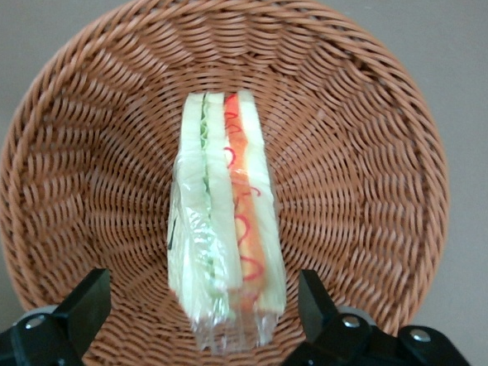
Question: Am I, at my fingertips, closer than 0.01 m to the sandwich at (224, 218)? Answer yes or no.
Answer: no

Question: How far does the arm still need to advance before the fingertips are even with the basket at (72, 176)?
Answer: 8.3 cm

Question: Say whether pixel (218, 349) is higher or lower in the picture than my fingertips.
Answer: lower

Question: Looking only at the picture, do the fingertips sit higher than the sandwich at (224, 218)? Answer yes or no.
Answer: no

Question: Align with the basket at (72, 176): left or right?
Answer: left

